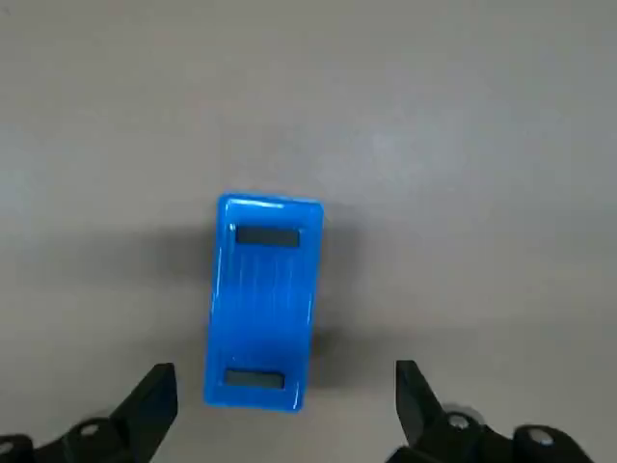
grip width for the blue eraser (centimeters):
5
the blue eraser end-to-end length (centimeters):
11
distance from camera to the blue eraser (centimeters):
18
